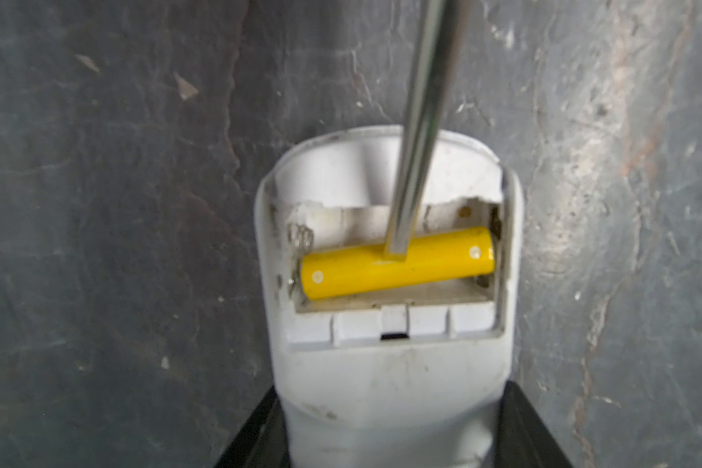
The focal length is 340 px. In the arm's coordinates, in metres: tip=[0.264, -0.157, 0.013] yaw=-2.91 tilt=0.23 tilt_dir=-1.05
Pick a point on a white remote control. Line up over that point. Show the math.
White remote control: pixel (390, 391)
Where the gripper would land: (390, 407)
Offset right in the picture ≈ 0.001 m
Offset up in the picture ≈ 0.016 m
Picture right, in the arm's axes = (cos(yaw), sin(yaw)) = (cos(-2.91), sin(-2.91)) = (-0.973, -0.230)
Picture up, in the arm's axes = (-sin(yaw), cos(yaw)) = (0.230, -0.973)
Move = offset right × picture right + offset up × picture up = 0.001 × (-0.973, -0.230) + 0.016 × (0.230, -0.973) = (0.003, -0.016) m
Target = tip + move = (0.264, -0.157) + (0.003, -0.016) = (0.267, -0.173) m
Length of the move = √(0.003² + (-0.016)²) = 0.016 m
Lined up before the move (within 0.02 m)? 0.016 < 0.02, so yes
